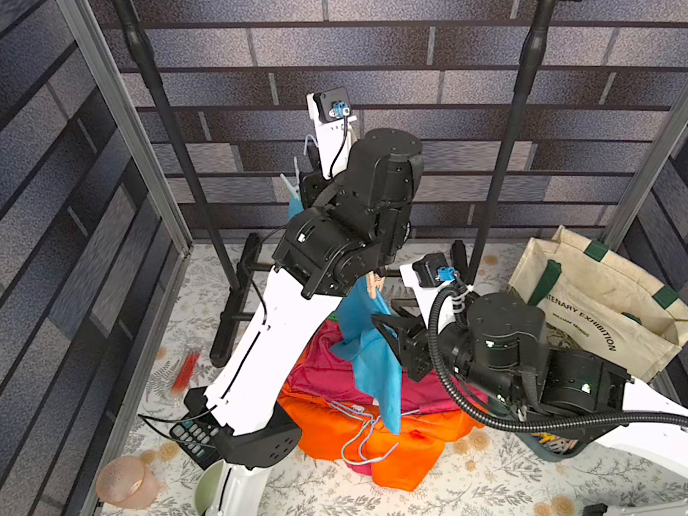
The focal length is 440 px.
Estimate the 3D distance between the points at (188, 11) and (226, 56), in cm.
9.5
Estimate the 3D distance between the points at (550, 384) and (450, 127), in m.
0.740
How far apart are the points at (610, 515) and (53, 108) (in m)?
1.111
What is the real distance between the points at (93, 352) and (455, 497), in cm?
74.9
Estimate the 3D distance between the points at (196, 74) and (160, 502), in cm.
84.0
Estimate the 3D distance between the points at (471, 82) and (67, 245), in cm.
84.9
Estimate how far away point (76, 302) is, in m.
0.823
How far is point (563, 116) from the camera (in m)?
1.002
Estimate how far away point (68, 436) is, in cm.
81.0
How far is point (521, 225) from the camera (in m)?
1.248
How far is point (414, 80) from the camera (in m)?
0.936
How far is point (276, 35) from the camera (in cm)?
86.1
